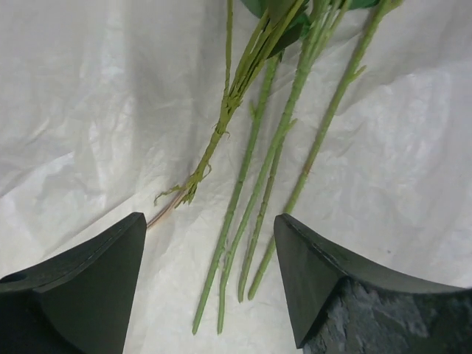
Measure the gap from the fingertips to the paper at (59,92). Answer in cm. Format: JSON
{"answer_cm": 18.7}
